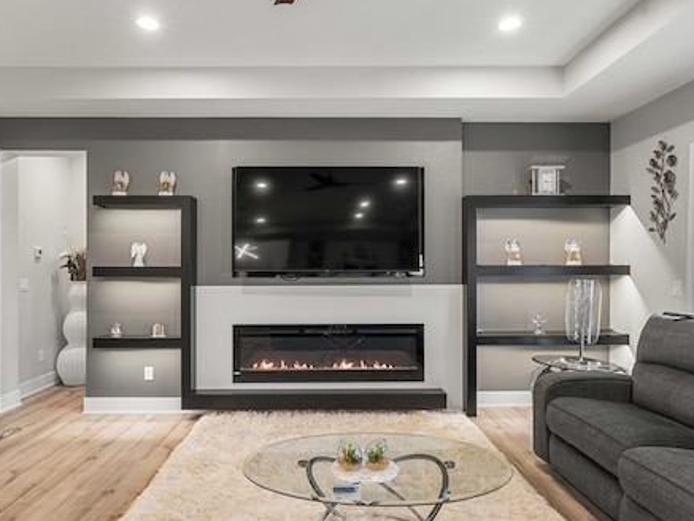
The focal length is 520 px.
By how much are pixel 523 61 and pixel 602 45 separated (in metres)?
0.57

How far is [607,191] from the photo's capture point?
15.4 ft

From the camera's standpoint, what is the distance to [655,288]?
4079mm

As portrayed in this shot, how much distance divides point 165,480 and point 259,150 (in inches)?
106

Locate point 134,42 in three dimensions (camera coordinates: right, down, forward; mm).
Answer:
(-1411, -1444, 3411)

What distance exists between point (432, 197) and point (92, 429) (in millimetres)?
3302

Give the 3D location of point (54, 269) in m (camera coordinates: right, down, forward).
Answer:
(-3.11, 0.09, 5.42)

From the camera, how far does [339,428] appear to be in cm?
387

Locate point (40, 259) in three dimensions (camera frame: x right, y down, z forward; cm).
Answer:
(-310, -1, 515)

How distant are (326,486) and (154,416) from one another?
2.70 m

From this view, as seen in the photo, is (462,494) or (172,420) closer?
(462,494)

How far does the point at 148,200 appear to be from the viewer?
165 inches

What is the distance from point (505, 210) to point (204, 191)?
265cm

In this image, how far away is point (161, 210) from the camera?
4.45 meters

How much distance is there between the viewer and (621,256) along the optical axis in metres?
4.53

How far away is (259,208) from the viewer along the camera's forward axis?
4.30 metres

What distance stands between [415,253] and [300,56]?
1.78 m

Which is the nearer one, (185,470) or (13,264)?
(185,470)

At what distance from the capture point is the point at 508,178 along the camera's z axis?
4.69 meters

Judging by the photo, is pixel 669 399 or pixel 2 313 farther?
pixel 2 313

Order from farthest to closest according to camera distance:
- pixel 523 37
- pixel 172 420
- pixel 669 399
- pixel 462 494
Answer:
pixel 172 420 > pixel 523 37 > pixel 669 399 > pixel 462 494

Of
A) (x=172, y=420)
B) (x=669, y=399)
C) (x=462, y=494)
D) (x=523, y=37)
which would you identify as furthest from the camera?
(x=172, y=420)

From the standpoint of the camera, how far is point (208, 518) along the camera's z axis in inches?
97.6
